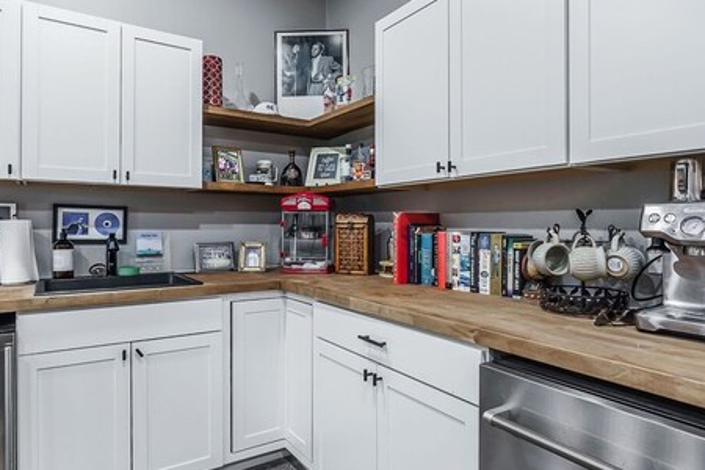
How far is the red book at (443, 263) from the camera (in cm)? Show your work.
Opposite edges: (442, 229), (442, 289)
Physical size ≈ 26.8 cm
Size in pixels = 289 − 229 = 60 px
Focal length ≈ 460 px
Distance = focal length × physical size ÷ size in pixels = 460 × 26.8 ÷ 60 = 205.5 cm
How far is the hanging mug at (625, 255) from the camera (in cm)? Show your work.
Opposite edges: (621, 231), (621, 280)
Physical size ≈ 15.5 cm
Size in pixels = 280 − 231 = 49 px
Distance = focal length × physical size ÷ size in pixels = 460 × 15.5 ÷ 49 = 145.5 cm
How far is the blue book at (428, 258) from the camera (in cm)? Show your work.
Opposite edges: (427, 232), (427, 285)
Physical size ≈ 25.4 cm
Size in pixels = 285 − 232 = 53 px
Distance = focal length × physical size ÷ size in pixels = 460 × 25.4 ÷ 53 = 220.5 cm
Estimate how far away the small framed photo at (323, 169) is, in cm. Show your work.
Opposite edges: (307, 166), (347, 166)
Physical size ≈ 25.7 cm
Size in pixels = 347 − 307 = 40 px
Distance = focal length × physical size ÷ size in pixels = 460 × 25.7 ÷ 40 = 295.6 cm
